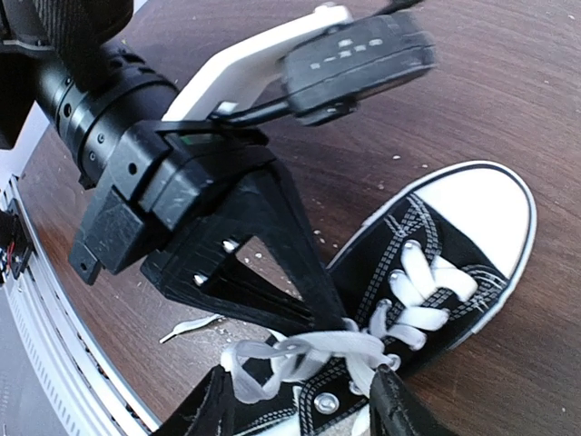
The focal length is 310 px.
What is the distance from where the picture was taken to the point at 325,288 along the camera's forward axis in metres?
0.120

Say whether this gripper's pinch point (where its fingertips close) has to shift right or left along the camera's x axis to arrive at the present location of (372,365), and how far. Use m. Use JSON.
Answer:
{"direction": "right", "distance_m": 0.031}

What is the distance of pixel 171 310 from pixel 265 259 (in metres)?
0.093

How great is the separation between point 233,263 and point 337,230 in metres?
0.087

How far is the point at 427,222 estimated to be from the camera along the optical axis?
0.150 m

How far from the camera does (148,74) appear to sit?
115 mm

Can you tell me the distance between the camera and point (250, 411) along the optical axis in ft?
0.474

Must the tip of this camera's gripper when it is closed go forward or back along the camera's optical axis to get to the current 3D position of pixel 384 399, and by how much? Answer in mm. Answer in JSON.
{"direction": "back", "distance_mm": 18}

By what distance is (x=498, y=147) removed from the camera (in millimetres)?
185

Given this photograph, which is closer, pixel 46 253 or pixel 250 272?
pixel 250 272

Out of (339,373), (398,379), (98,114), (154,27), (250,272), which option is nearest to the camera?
(398,379)

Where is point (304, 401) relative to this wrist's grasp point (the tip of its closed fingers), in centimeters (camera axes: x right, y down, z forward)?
(0.3, 2.7, 2.8)

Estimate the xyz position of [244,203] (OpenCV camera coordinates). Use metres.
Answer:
(-0.017, -0.004, 0.101)

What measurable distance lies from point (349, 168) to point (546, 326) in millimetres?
175

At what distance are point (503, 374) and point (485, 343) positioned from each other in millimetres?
25

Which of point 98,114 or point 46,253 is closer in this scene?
point 98,114

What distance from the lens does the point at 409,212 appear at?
0.160 m

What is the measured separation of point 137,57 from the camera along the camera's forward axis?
0.401ft

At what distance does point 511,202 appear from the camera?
13.5cm

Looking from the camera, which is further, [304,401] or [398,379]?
[304,401]

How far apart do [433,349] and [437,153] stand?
0.441 feet

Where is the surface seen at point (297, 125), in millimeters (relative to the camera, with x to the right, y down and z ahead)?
(2, -75, 248)

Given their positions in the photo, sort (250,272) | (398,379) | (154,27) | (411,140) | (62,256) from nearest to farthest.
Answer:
(398,379)
(250,272)
(411,140)
(62,256)
(154,27)

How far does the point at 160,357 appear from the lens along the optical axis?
21.8cm

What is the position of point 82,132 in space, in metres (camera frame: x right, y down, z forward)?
(-0.087, -0.034, 0.102)

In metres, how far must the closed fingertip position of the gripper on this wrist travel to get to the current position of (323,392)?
0.036

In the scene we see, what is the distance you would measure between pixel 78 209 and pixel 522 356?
464 millimetres
